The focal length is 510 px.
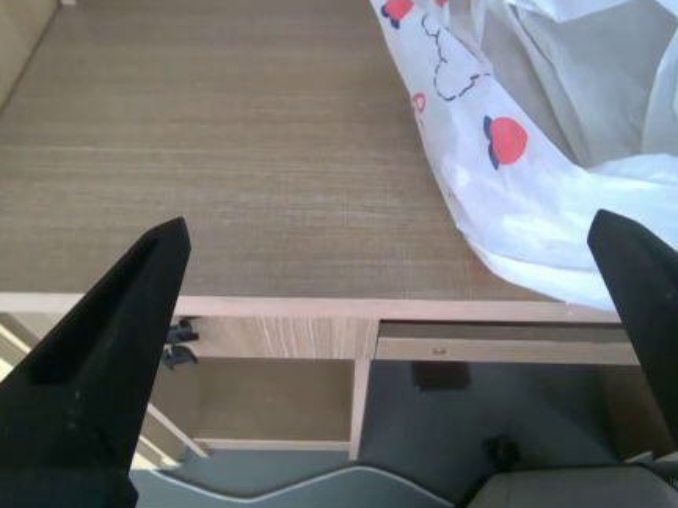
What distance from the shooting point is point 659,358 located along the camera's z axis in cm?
9.8

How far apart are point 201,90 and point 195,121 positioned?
37 millimetres

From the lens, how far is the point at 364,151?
1.267 ft

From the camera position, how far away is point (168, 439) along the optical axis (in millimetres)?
803

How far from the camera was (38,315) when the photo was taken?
0.36 meters

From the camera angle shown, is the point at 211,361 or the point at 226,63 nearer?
the point at 226,63

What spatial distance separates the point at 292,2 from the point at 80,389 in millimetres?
491

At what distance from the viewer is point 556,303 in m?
0.33

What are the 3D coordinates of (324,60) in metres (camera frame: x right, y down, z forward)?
(-0.013, -0.168, 0.442)

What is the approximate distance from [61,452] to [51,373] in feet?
0.05

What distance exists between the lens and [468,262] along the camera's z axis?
0.34 m

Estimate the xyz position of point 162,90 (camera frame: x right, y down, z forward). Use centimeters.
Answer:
(-14.5, -13.5, 41.8)

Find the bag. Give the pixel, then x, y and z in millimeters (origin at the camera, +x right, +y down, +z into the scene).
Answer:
[575,104], at (182, -116, 393)

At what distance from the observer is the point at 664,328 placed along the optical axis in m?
0.10

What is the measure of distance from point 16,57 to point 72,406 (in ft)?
1.50

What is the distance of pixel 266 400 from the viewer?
843mm

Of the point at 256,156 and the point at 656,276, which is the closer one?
the point at 656,276

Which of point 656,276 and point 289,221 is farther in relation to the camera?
point 289,221
